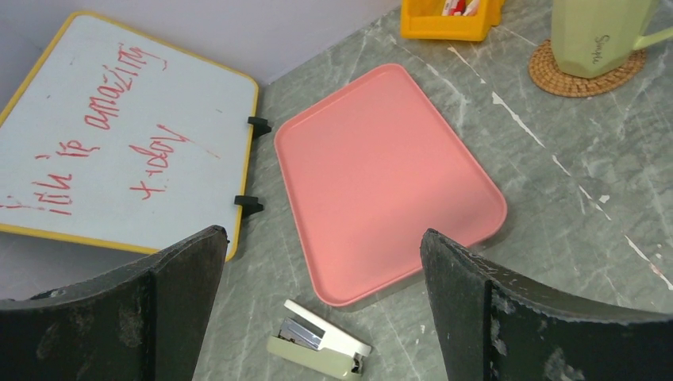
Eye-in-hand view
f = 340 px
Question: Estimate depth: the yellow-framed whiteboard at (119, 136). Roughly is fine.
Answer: 43 centimetres

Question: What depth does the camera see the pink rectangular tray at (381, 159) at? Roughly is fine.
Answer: 44 centimetres

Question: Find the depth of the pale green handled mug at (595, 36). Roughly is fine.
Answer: 31 centimetres

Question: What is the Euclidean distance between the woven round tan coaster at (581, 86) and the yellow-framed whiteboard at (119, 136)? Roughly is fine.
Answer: 55 centimetres

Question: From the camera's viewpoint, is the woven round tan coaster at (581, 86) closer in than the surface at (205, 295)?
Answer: No

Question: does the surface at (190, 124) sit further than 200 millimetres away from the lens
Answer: Yes

